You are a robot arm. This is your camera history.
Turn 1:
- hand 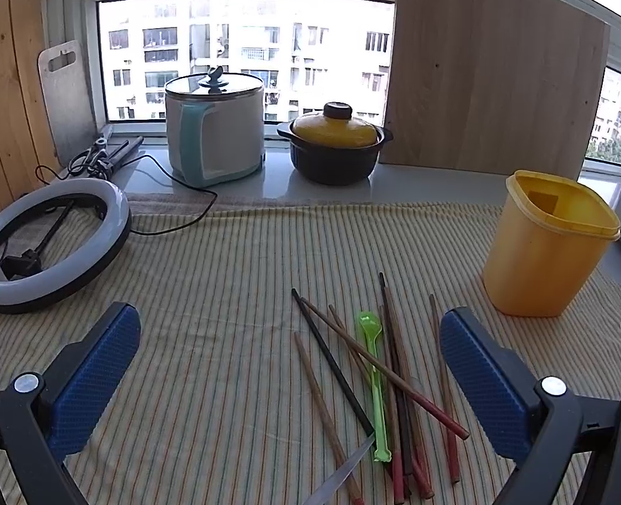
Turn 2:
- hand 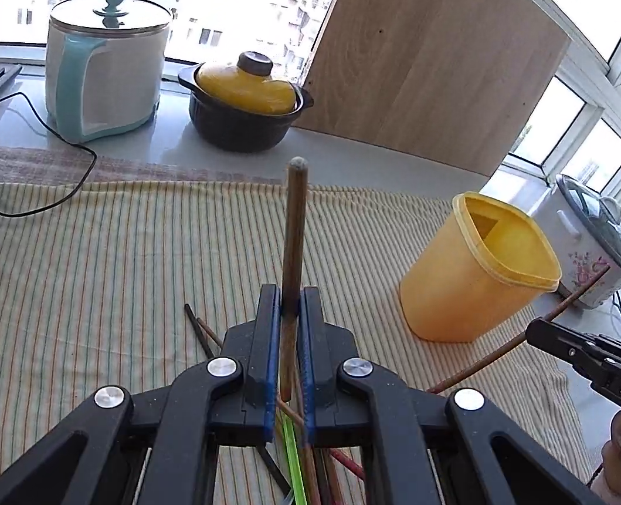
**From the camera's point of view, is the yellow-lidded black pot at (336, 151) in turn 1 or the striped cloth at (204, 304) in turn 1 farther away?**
The yellow-lidded black pot is farther.

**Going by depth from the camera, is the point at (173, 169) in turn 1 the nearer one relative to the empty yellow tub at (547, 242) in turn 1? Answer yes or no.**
No.

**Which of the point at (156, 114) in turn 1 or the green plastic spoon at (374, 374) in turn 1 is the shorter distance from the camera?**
The green plastic spoon at (374, 374) in turn 1, by the look of it.

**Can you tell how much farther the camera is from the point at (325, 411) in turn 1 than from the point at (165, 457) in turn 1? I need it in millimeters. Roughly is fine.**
The point at (325, 411) in turn 1 is 52 mm farther back.

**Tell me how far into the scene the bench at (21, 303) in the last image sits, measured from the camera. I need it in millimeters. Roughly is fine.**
The depth is 233 mm.

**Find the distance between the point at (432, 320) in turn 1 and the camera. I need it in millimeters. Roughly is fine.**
The point at (432, 320) in turn 1 sits about 379 mm away.

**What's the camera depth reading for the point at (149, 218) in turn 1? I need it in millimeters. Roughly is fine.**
I'd say 459 mm.

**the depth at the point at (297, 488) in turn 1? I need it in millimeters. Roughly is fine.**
About 234 mm from the camera.

